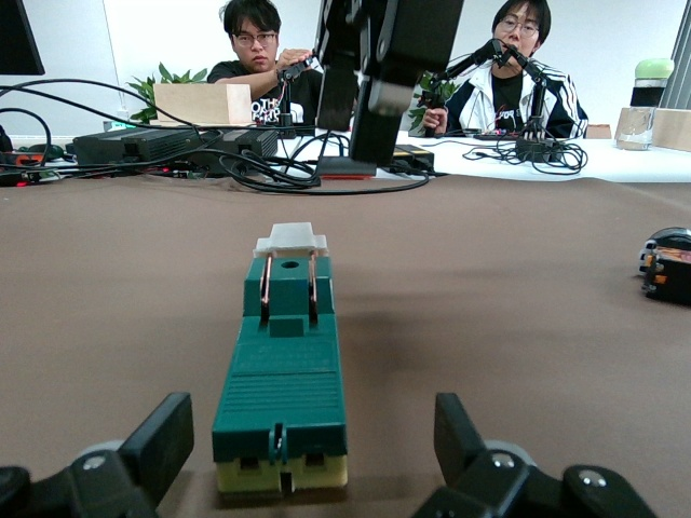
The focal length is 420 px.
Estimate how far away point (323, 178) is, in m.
0.652
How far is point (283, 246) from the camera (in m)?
0.220
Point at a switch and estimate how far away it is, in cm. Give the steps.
Position in the image: (283, 372)
Endpoints: (230, 362), (339, 354)
Size in the image = √((339 - 230)² + (362 - 354)²) = 109 px
Actual size ≈ 4.3 cm
Distance = focal length × actual size / size in the image = 420 × 4.3 / 109 = 16.6 cm
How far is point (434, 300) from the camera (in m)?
0.276
